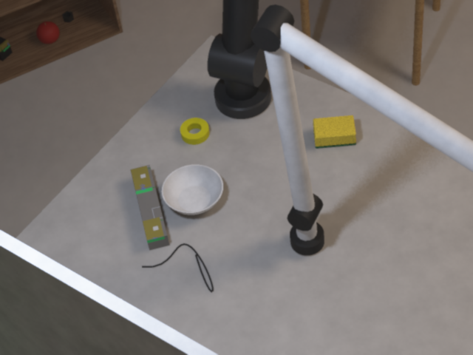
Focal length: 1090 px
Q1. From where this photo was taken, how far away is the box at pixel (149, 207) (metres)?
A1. 2.25 m

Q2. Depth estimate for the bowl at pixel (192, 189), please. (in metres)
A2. 2.31 m

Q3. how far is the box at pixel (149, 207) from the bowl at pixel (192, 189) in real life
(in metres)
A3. 0.11 m

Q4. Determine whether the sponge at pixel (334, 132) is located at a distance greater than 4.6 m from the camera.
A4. No

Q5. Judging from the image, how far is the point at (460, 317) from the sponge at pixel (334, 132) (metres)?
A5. 0.50 m

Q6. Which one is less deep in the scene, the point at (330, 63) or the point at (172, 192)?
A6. The point at (330, 63)

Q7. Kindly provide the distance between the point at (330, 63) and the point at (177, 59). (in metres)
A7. 2.23 m

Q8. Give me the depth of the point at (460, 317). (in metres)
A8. 2.06 m

